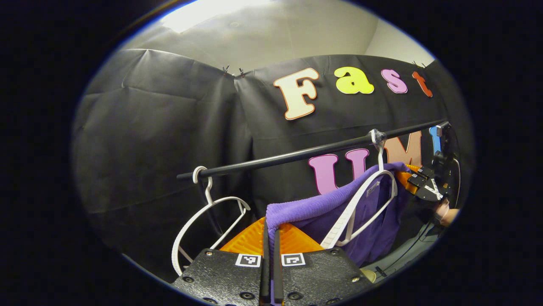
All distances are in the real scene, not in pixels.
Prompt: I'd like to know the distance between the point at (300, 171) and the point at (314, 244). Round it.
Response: 57 cm

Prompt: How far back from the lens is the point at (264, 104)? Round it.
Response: 68 cm

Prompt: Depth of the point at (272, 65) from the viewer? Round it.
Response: 66 cm

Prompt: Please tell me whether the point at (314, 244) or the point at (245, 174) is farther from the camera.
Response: the point at (245, 174)

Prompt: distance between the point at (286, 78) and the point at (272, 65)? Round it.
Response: 18 cm

